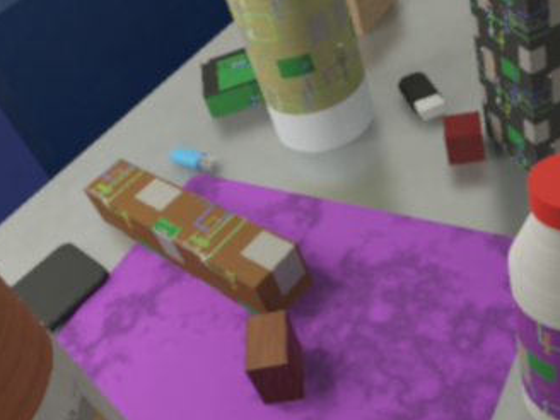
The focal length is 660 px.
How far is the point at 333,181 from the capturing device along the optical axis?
1.729 feet

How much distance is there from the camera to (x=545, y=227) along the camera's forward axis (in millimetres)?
262

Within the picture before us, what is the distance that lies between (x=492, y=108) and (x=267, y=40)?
0.563ft

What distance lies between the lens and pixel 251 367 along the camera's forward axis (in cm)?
37.8

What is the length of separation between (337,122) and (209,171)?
124mm

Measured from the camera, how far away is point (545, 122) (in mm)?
434

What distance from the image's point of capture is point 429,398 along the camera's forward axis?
377 mm

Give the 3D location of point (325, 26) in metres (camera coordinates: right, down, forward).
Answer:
(0.033, -0.136, 0.486)

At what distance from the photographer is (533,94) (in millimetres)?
417

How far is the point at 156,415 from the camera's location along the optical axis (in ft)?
1.382

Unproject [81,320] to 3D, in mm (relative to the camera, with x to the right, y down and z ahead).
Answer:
(-149, 82, 500)

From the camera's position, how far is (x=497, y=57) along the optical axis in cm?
43.6

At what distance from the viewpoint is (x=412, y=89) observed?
1.823 ft

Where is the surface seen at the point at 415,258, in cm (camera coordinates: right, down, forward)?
(9.1, 3.2, 44.8)
